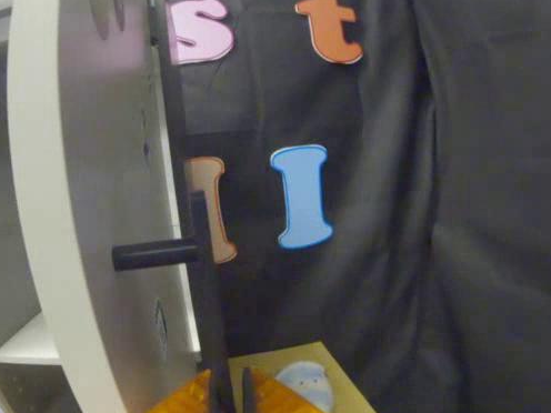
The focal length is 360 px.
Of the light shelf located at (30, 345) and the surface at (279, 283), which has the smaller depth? light shelf located at (30, 345)
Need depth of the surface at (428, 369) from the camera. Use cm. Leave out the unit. 115.1
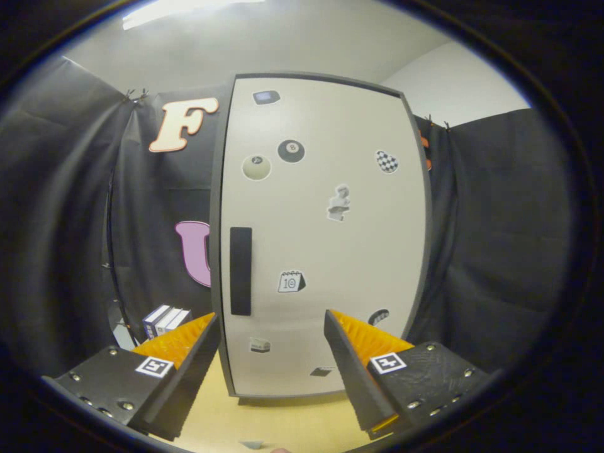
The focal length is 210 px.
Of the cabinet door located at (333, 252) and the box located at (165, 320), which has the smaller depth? cabinet door
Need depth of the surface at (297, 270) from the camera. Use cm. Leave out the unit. 29.5
